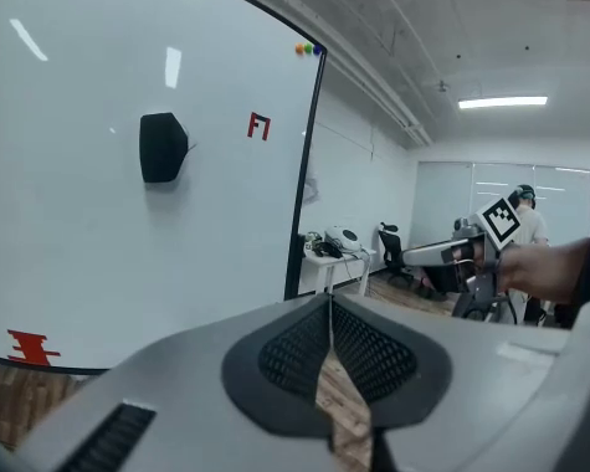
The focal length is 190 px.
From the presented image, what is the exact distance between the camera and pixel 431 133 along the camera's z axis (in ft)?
8.87

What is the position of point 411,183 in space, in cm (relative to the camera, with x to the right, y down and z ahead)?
(234.5, -101.4, 321.5)

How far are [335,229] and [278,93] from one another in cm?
172.5

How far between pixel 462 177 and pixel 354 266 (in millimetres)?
2623

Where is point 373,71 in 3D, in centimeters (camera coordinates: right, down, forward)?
(79.7, -175.0, 141.5)

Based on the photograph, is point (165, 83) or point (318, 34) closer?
point (165, 83)

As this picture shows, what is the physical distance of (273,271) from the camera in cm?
50.0

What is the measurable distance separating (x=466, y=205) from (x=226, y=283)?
3736mm

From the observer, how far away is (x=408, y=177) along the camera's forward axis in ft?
10.64

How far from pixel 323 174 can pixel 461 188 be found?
261.0cm

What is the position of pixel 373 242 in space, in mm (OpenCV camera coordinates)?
(1314, 144, 3017)

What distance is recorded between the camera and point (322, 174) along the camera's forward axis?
212.4cm

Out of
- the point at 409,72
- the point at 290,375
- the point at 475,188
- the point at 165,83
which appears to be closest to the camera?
the point at 290,375

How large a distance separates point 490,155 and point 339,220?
9.499 ft

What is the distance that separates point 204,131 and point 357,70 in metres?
2.06

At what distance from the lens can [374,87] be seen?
165.4 centimetres

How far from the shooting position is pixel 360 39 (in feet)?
4.80

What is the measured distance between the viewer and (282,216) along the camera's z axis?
0.48 m

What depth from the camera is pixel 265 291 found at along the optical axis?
49.8 cm

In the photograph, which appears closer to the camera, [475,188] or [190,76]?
[190,76]

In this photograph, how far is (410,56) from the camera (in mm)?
1594

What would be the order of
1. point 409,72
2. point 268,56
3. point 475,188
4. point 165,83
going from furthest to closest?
point 475,188 → point 409,72 → point 268,56 → point 165,83
